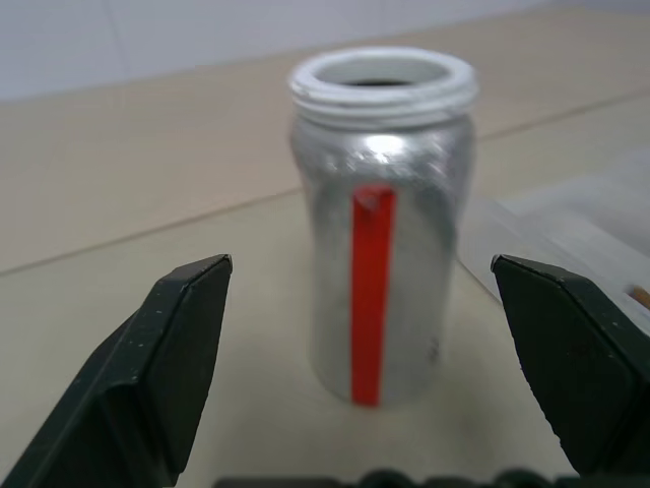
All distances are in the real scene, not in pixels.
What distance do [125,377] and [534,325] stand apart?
0.256 ft

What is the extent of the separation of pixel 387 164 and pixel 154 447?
7.3 centimetres

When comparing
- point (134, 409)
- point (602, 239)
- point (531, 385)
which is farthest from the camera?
point (602, 239)

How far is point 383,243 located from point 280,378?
0.254 feet

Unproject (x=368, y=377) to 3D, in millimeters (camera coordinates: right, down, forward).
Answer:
(15, 46, 141)

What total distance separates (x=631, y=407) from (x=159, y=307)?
0.252ft

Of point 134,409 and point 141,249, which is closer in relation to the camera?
point 134,409

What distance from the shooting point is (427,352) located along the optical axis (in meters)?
0.144

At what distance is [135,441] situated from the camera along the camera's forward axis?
2.41 inches

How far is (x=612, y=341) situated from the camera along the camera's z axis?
0.063 metres

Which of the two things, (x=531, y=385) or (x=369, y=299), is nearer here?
(x=531, y=385)

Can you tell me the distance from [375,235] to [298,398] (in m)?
0.077

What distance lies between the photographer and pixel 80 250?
238 millimetres

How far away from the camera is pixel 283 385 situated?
0.150 meters

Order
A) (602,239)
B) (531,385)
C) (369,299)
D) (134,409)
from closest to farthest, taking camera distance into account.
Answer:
(134,409) → (531,385) → (369,299) → (602,239)

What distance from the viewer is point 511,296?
95 millimetres

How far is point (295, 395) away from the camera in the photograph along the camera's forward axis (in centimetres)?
14.7

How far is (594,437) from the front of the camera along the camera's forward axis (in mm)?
66

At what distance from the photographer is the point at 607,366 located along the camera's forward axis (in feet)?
0.207

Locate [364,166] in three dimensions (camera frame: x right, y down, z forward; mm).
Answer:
(9, -19, 94)

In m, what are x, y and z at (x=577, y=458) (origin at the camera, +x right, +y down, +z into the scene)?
(0.044, 0.037, 0.069)
